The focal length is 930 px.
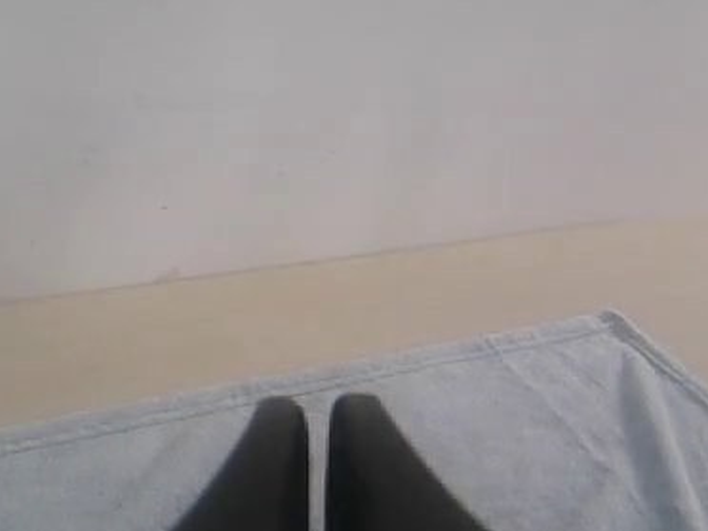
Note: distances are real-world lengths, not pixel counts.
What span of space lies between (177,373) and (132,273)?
112 millimetres

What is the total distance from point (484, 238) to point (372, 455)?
81.6cm

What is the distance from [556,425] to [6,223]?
40.3 cm

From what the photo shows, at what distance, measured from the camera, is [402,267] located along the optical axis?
0.821m

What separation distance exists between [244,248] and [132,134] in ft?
0.488

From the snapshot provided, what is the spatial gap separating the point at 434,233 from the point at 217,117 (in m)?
0.269

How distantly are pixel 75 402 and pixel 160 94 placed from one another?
213 millimetres

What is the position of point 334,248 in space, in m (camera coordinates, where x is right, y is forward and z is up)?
(-0.017, 0.800, 0.015)

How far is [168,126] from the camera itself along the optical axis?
0.647m

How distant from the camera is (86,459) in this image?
1.761ft

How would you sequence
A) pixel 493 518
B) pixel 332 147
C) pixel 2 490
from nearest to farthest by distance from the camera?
1. pixel 2 490
2. pixel 493 518
3. pixel 332 147

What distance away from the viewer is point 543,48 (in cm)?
79.6

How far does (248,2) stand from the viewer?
62.6cm

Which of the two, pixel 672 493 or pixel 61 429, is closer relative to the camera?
pixel 61 429

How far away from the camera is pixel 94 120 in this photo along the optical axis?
0.616 metres

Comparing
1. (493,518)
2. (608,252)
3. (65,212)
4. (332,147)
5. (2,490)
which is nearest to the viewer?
(2,490)

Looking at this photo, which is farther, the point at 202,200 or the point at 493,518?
the point at 202,200

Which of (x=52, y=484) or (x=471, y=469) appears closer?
(x=52, y=484)

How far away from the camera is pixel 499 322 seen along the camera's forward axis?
30.52 inches

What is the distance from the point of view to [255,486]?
91mm

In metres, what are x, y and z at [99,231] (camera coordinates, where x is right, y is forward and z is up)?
(-0.182, 0.664, 0.025)

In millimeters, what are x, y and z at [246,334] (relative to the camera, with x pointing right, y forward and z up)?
(-79, 681, -50)

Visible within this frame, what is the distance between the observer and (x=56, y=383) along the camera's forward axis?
1.932 feet
